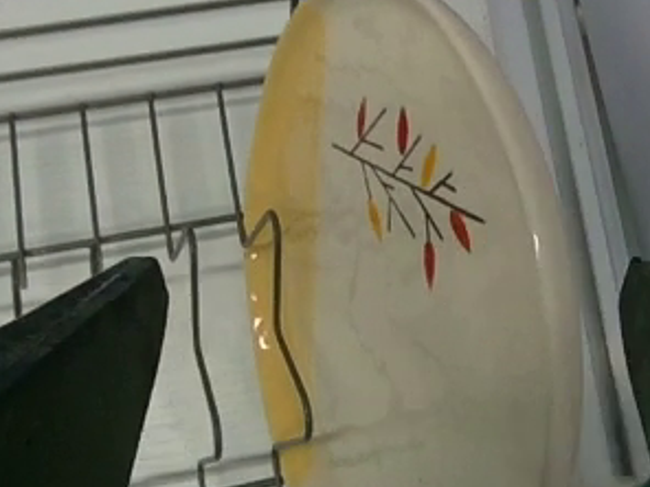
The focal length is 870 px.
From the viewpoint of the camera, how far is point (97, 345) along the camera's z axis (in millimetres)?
123

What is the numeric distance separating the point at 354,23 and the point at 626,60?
21.4 cm

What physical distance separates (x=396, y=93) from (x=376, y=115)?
0.043 feet

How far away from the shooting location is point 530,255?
198 mm

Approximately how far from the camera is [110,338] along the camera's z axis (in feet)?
0.421

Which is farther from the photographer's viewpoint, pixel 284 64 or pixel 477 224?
pixel 284 64

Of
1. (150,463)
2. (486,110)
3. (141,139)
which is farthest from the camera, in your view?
(141,139)

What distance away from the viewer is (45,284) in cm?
38.6

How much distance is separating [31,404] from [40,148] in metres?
0.317

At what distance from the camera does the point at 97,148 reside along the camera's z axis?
39.9 cm

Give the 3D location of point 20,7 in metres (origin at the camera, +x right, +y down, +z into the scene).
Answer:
(-0.145, -0.113, 0.414)

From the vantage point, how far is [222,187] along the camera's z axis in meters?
0.396

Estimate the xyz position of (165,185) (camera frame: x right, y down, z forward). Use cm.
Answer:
(-7.1, -2.7, 39.6)

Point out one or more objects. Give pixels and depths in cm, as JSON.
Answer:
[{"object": "round cream-and-yellow plate", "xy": [429, 358], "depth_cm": 24.4}]

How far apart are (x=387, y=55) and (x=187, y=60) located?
7.25 inches

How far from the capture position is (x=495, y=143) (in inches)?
8.13

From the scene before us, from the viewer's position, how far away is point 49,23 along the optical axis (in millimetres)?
412

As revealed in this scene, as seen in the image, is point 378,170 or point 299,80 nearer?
point 378,170
